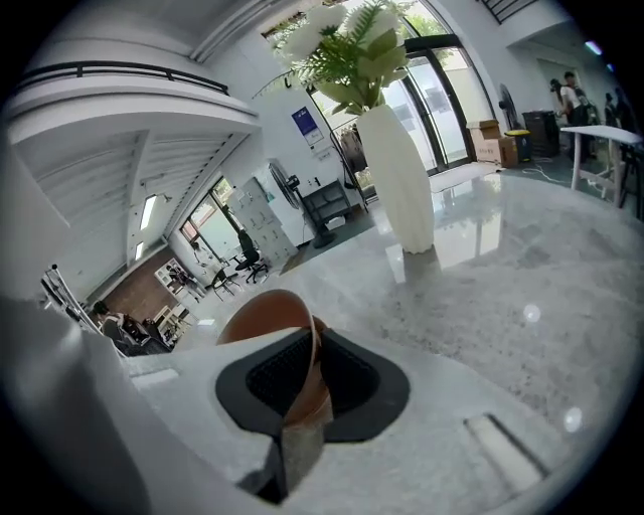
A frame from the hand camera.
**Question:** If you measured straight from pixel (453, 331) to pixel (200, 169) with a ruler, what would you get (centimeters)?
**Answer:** 441.5 cm

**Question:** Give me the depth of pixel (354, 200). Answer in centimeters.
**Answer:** 273.0 cm

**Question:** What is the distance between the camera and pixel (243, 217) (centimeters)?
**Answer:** 294.2 cm

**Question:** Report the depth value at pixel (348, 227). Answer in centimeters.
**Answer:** 241.5 cm

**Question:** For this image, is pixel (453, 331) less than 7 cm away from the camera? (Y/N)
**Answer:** N

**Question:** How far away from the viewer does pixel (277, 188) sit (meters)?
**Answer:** 2.606 m

